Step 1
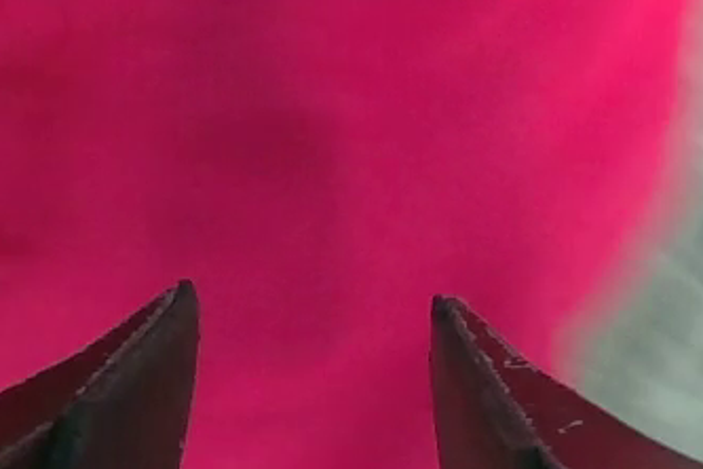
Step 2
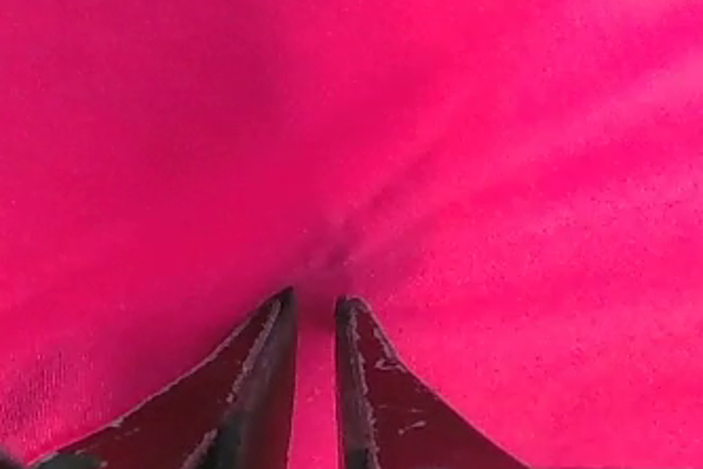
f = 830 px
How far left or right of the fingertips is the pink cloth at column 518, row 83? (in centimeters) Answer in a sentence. To line the gripper up with the pink cloth at column 518, row 83, it needs to move 3.6 cm to the right.
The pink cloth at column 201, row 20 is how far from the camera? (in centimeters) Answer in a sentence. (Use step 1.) By my estimate, the pink cloth at column 201, row 20 is 19.5 cm from the camera.
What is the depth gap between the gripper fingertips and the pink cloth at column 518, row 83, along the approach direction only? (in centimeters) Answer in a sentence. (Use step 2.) Along where the gripper points, the separation between its tips and the pink cloth at column 518, row 83 is 3.1 cm.
